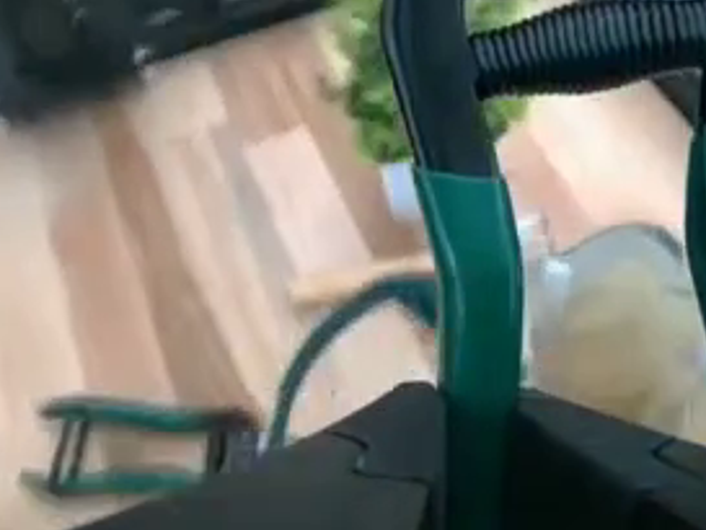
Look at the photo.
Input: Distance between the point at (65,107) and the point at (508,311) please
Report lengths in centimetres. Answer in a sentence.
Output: It's about 55.5 cm.
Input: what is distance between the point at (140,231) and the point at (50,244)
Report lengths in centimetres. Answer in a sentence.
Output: I get 5.6 cm.
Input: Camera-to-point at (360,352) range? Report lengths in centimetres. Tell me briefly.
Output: Approximately 46.3 cm.
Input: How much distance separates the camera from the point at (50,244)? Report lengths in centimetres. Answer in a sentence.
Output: Its depth is about 52.6 cm.
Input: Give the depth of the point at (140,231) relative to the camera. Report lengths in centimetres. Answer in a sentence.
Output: The depth is 52.5 cm.
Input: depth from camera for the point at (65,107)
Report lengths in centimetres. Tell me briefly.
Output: 59.5 cm, roughly.
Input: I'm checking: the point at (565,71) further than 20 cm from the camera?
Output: nope
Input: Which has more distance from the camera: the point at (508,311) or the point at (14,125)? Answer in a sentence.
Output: I think the point at (14,125).
